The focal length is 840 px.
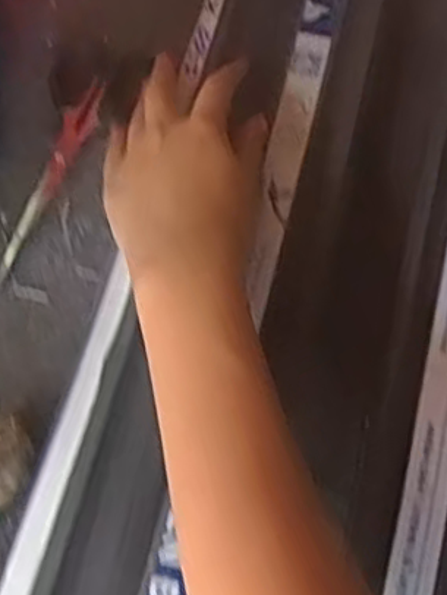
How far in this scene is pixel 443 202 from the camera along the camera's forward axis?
462 millimetres

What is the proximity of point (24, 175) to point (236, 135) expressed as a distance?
5.18 inches

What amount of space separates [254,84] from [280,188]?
7.3 centimetres

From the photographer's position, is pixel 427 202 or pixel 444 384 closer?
pixel 444 384

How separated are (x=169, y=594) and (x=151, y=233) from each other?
0.17 meters

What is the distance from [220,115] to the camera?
0.46m

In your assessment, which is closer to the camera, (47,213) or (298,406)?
(298,406)

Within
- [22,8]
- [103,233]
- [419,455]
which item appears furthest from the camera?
[22,8]

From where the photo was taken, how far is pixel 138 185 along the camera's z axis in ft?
1.41

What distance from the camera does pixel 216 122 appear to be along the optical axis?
17.90 inches

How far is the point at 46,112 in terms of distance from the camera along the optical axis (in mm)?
526

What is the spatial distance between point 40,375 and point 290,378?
0.434ft

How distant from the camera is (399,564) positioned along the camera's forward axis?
365 millimetres

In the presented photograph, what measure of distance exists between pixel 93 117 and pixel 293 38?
0.13 metres

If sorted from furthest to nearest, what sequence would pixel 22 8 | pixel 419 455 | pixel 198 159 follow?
pixel 22 8, pixel 198 159, pixel 419 455

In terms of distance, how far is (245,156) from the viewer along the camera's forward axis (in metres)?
0.47

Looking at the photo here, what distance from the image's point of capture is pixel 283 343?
1.407ft

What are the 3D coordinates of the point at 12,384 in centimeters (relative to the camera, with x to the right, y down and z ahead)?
(-11.1, 4.6, 44.0)

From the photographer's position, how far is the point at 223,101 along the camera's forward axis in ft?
1.56

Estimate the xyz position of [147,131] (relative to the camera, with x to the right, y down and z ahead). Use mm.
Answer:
(-40, -87, 451)

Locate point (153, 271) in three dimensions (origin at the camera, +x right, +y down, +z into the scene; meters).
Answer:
(-0.032, -0.011, 0.379)

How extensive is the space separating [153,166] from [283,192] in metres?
0.08

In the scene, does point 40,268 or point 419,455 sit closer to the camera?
point 419,455
